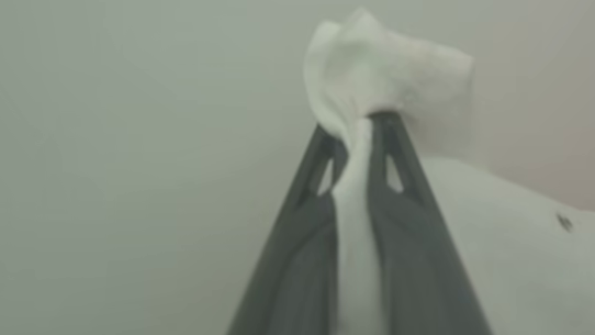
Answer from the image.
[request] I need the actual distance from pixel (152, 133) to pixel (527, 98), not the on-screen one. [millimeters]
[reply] Just about 160 mm.
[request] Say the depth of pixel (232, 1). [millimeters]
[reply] Close to 213 mm.
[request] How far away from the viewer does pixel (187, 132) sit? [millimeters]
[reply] It's roughly 240 mm from the lens.
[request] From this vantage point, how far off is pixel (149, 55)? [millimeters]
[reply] Its depth is about 226 mm.
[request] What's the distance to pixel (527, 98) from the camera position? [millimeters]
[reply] I'd estimate 219 mm.
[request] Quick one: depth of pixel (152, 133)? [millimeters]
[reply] Its depth is about 241 mm.
